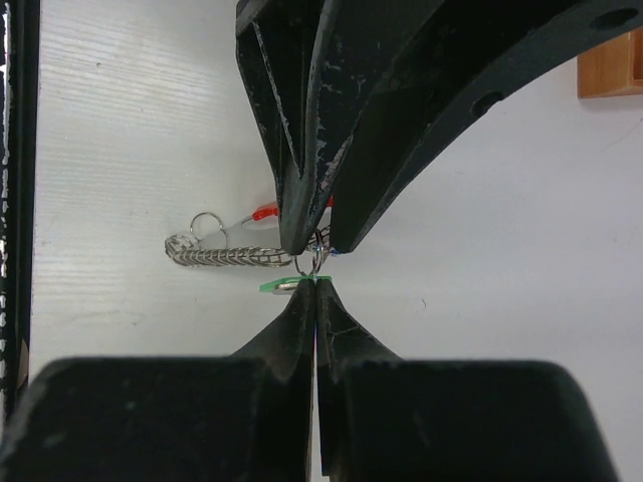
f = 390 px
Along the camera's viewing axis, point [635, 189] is 42.9 cm out.
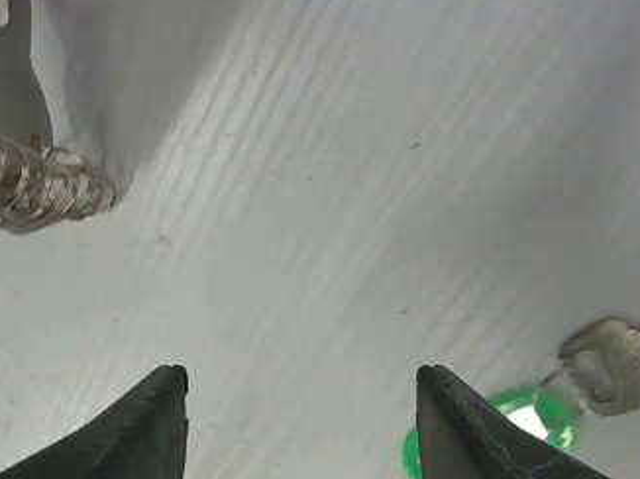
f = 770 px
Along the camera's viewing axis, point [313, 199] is 20.1 cm out.
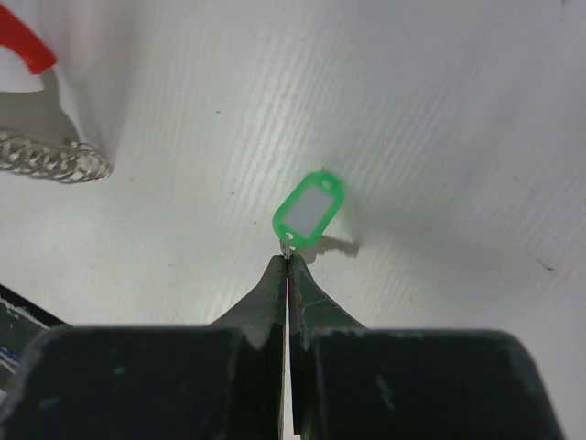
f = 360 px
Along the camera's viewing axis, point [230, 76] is 17.8 cm out.
